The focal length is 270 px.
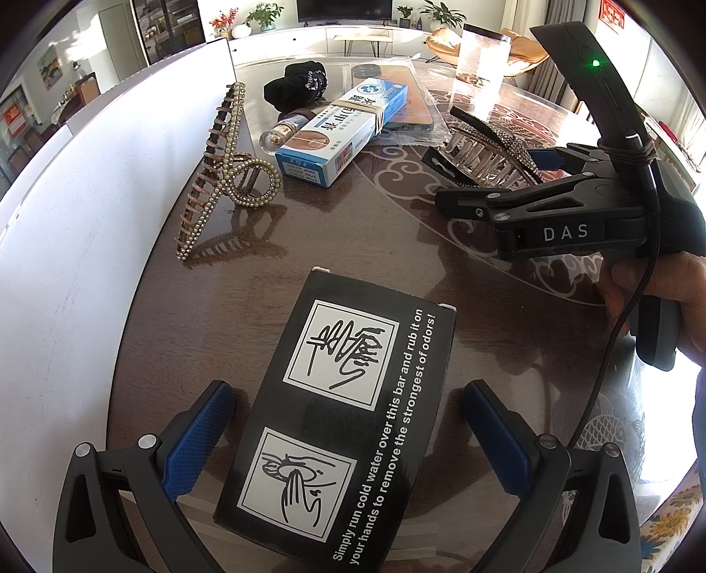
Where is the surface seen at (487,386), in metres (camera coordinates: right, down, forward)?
(0.059, 0.034, 0.099)

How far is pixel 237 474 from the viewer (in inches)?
2.85

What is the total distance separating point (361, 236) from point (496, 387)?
11.0 centimetres

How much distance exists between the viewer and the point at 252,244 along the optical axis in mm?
153

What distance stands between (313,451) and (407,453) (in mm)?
30

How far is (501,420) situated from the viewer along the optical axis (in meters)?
0.077

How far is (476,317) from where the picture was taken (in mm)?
131

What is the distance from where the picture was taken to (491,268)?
14.4 centimetres

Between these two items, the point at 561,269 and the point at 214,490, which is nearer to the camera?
the point at 214,490

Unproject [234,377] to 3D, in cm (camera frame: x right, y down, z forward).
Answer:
(-5.3, 3.4, 11.9)

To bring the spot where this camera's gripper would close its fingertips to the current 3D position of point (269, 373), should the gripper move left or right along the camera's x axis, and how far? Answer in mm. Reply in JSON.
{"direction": "left", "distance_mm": 25}

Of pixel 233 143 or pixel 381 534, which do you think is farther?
pixel 233 143

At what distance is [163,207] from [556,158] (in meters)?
0.301

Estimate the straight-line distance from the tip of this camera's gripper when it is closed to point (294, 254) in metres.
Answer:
0.072

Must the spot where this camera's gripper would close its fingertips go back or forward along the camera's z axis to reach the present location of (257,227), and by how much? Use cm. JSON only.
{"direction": "forward", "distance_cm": 2.8}

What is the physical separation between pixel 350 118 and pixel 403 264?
0.122 meters

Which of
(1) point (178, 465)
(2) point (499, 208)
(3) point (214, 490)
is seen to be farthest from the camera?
(2) point (499, 208)

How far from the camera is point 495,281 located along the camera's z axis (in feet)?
0.459

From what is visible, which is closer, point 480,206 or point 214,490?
point 214,490

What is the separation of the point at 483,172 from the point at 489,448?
0.511 ft

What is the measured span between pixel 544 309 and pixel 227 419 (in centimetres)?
18.0

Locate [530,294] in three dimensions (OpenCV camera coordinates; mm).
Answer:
(111, -7, 136)

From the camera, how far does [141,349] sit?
0.124 metres

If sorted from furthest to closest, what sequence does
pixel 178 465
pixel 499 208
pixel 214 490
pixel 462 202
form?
1. pixel 462 202
2. pixel 499 208
3. pixel 214 490
4. pixel 178 465

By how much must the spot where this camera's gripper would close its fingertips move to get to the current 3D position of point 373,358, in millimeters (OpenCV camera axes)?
(9, -18, -43)

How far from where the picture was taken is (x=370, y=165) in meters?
0.184

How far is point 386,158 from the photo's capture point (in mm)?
189
